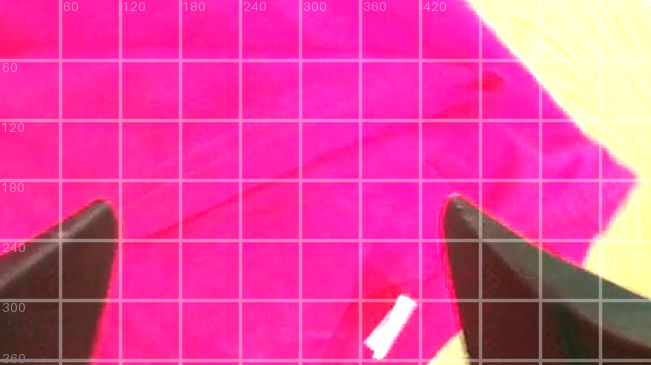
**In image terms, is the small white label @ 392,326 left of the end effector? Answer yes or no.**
No.

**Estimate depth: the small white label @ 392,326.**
Roughly 270 mm.

